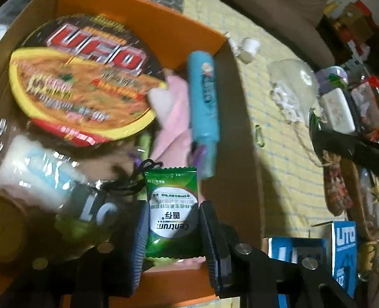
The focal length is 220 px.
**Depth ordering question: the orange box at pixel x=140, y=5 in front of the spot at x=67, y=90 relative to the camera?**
no

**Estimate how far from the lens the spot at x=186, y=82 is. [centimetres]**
27.3

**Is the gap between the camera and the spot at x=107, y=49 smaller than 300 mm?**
yes

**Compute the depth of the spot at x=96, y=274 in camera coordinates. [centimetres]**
6.5

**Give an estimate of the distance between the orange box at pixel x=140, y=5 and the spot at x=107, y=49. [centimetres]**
7.2

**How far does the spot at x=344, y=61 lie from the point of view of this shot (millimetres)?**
1378

